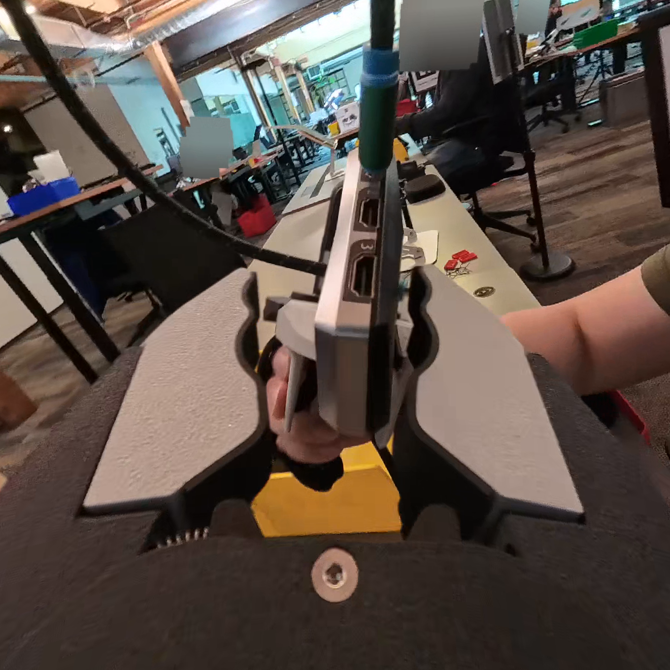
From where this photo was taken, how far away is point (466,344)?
Approximately 9.4 cm.
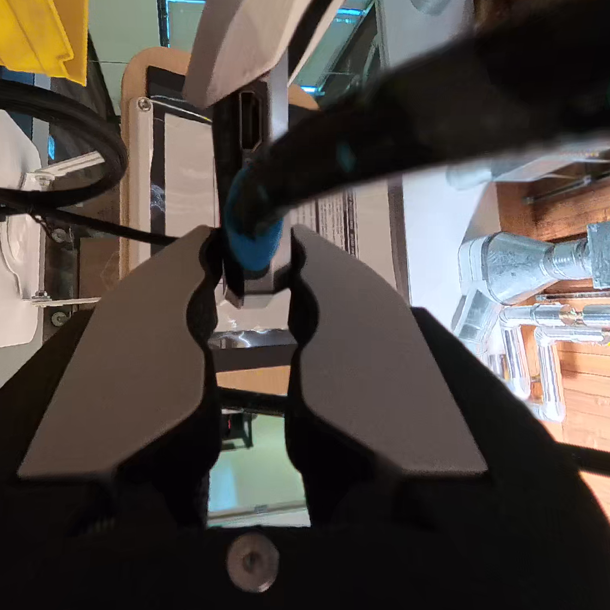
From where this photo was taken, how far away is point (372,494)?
Approximately 6.5 cm.
